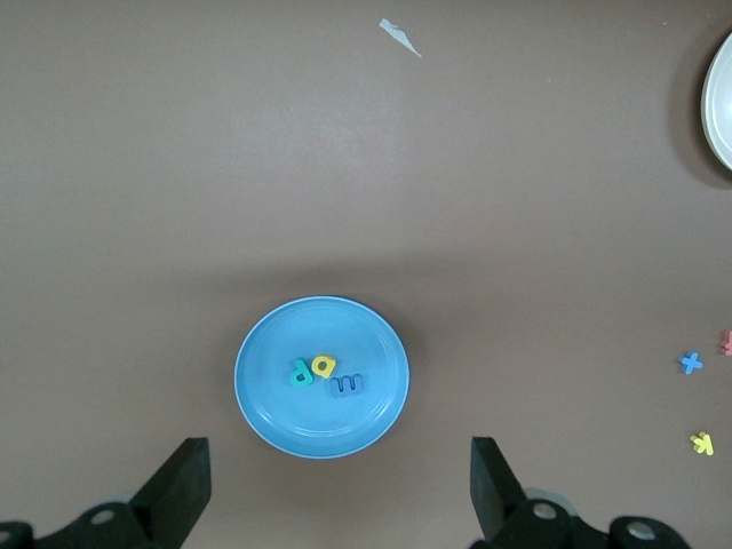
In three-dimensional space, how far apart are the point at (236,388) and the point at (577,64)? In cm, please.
51.9
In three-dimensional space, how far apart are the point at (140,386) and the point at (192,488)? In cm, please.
43.7
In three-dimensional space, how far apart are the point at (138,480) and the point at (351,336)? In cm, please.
31.6
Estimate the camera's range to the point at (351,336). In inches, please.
20.3
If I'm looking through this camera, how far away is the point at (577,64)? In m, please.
0.483
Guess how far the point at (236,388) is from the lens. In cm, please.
49.3
